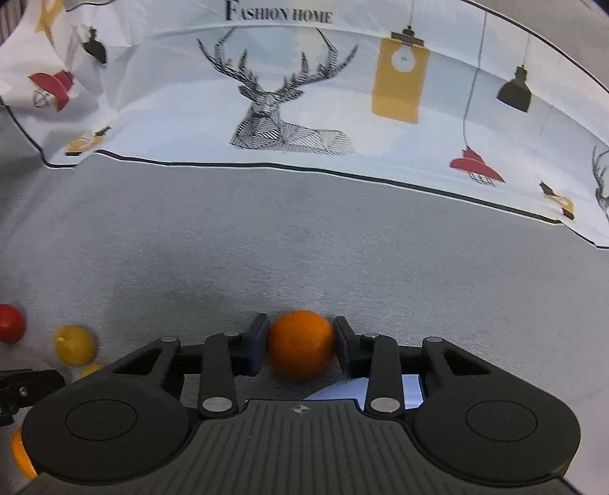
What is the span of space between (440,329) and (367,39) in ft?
1.04

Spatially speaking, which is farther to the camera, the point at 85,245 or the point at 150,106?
the point at 150,106

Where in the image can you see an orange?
(22, 455)

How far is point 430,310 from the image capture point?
177 mm

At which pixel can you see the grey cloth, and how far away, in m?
[305, 248], 0.198 m

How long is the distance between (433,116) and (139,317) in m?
0.38

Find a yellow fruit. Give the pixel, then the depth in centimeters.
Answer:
(74,345), 12.1 centimeters

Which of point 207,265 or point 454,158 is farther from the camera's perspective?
point 454,158

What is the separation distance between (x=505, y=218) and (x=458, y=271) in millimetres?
108

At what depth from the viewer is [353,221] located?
0.705 feet

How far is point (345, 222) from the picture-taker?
214mm

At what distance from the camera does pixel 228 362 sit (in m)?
0.08

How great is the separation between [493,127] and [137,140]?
442 millimetres

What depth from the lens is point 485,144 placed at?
0.981ft

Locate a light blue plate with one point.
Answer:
(350, 390)

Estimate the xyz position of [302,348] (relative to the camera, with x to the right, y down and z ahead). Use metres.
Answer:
(0.000, 0.040, 0.118)

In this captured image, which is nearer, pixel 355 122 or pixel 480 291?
pixel 480 291

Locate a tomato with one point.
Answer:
[10,323]

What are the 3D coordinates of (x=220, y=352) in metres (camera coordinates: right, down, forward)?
(-0.026, 0.030, 0.083)

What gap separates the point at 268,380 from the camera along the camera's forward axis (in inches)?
5.73

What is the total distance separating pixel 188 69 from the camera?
0.948 feet

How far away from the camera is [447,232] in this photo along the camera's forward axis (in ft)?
0.71
